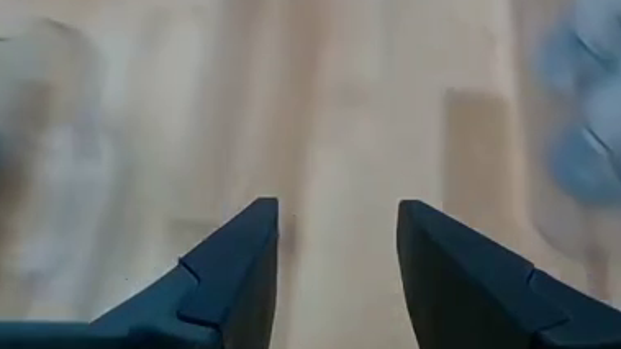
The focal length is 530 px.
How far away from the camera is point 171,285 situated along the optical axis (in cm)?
6.9

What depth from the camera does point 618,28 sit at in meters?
0.292

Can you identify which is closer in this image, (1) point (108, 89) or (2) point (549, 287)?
(2) point (549, 287)

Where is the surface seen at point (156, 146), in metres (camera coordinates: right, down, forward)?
(-0.103, -0.019, 0.351)

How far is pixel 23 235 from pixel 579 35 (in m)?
0.364

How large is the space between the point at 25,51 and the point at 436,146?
0.298 meters

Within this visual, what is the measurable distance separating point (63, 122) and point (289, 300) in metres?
0.192

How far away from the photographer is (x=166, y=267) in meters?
0.326

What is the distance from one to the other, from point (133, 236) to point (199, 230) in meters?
0.041

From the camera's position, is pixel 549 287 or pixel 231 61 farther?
pixel 231 61

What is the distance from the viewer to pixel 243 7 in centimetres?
39.0

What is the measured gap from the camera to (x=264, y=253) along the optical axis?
82mm

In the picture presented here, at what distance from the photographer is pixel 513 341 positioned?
6.4 cm

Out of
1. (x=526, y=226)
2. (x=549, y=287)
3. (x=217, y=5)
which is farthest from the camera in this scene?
(x=217, y=5)

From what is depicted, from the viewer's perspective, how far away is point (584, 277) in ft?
1.121

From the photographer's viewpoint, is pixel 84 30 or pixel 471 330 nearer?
pixel 471 330

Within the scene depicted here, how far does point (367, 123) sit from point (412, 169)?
43 millimetres

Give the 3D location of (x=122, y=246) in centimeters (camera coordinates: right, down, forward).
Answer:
(-11.7, 4.4, 32.8)

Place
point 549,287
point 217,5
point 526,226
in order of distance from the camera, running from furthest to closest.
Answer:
point 217,5
point 526,226
point 549,287

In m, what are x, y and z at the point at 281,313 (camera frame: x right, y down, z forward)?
(-0.018, 0.082, 0.323)

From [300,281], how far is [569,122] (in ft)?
0.715

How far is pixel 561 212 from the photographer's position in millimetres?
354

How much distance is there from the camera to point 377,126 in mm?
365
